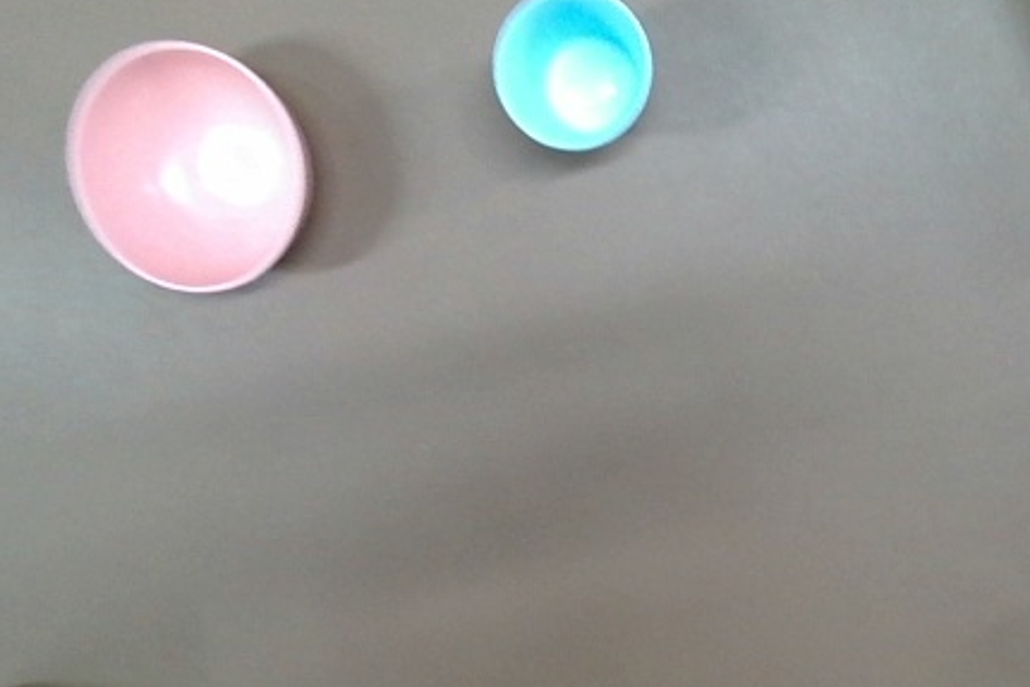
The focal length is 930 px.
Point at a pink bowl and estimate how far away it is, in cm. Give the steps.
Position in the image: (188, 159)
Edge pixels: (105, 246), (267, 84)
Size in the image = sqrt((267 - 105)^2 + (246 - 84)^2) = 229 px
True size ≈ 13.5 cm
Depth = focal length * true size / size in the image = 930 * 13.5 / 229 = 54.8 cm
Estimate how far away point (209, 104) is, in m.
0.531
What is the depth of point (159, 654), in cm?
65.2
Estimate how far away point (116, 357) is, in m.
0.597
